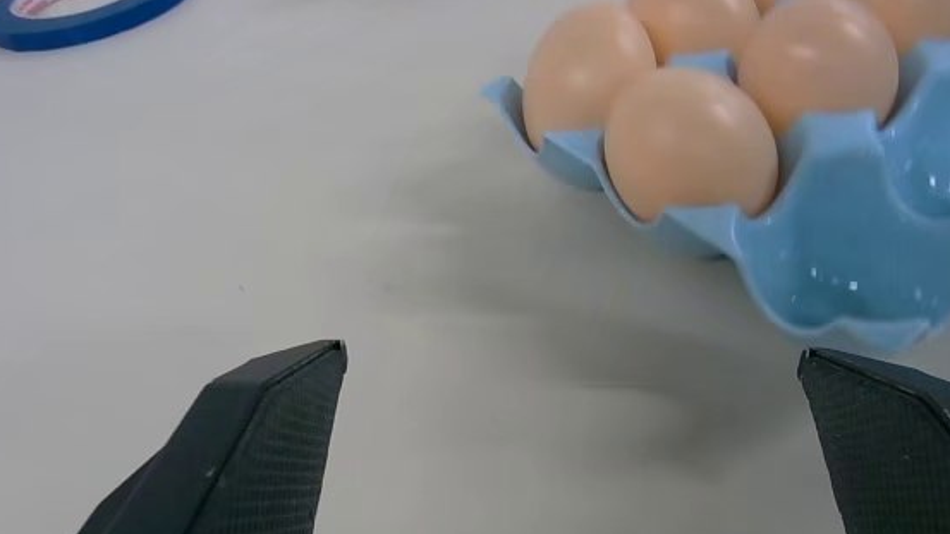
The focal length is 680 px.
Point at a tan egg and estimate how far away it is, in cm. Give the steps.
Pixel: (820, 55)
Edges: (739, 69), (895, 53)
Apparent size = sqrt((895 - 739)^2 + (69 - 53)^2) = 157 px
True size ≈ 3.5 cm
Distance = focal length * true size / apparent size = 680 * 3.5 / 157 = 15.2 cm
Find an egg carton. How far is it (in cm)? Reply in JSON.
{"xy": [895, 224], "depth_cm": 13.8}
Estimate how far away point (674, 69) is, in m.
0.144
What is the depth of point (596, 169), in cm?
15.0
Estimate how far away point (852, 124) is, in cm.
14.4
